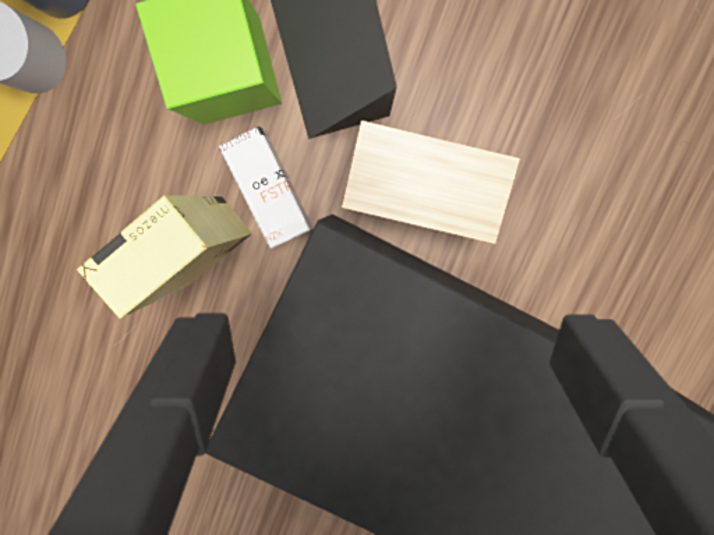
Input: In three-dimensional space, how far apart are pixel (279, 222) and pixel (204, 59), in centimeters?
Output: 8 centimetres
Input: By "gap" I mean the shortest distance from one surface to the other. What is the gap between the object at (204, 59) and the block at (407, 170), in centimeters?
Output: 5 centimetres
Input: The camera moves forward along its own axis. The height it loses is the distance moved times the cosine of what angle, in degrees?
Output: 9°
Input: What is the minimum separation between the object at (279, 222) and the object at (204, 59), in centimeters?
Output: 1 centimetre
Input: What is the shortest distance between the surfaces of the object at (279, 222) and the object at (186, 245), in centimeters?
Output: 1 centimetre
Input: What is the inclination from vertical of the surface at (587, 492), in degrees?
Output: 90°
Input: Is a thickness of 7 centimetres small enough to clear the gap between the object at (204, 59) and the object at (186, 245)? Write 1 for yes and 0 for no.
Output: 0
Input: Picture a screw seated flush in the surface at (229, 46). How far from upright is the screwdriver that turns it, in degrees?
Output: 0°
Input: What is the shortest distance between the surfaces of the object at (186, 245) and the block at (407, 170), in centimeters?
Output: 6 centimetres
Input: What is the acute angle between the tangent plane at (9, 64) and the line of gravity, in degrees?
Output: 90°
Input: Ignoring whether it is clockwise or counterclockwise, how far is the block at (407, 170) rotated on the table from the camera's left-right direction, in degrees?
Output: 13°
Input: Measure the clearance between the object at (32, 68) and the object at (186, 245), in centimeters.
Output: 10 centimetres
